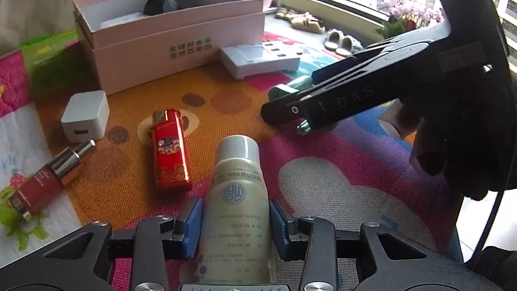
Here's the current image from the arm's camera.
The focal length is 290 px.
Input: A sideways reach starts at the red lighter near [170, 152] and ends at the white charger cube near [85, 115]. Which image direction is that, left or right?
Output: Left
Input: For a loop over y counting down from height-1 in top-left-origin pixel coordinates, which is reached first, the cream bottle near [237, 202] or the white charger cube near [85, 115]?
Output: The cream bottle
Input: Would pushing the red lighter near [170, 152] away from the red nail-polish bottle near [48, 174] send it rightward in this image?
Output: Yes
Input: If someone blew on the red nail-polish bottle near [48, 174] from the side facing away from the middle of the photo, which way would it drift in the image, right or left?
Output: Right
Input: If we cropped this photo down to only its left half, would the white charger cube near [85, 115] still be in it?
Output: Yes
